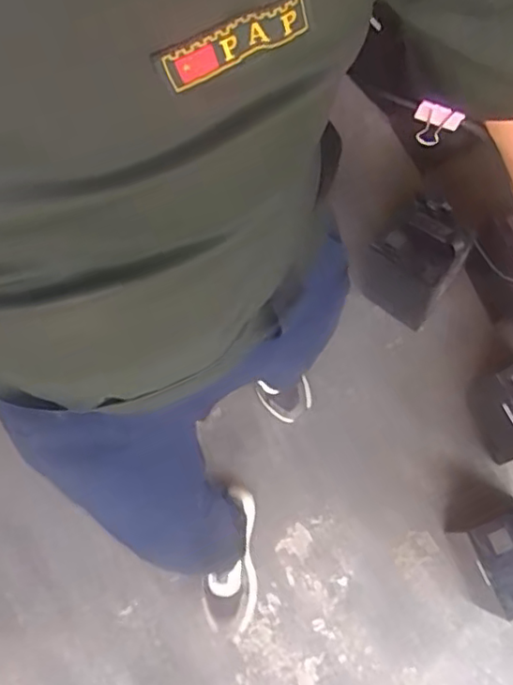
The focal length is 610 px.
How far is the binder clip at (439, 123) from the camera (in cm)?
34.4
